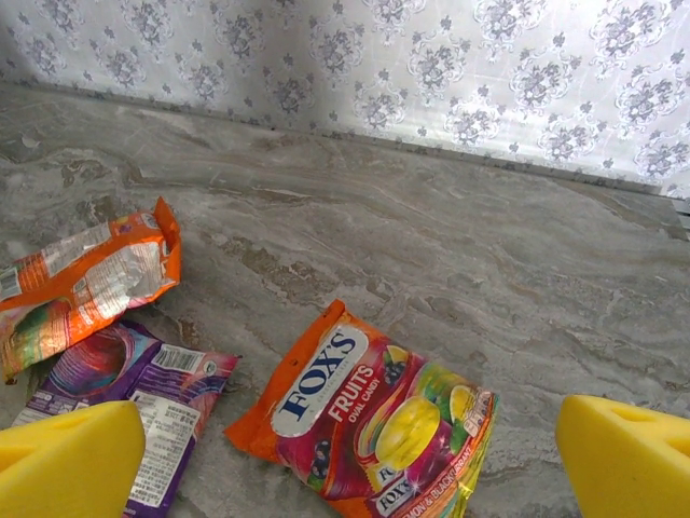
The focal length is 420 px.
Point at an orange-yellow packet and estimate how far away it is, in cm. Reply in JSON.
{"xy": [377, 410], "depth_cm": 28.5}
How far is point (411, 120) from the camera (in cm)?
52.7
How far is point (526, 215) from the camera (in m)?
0.47
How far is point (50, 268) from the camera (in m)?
0.36
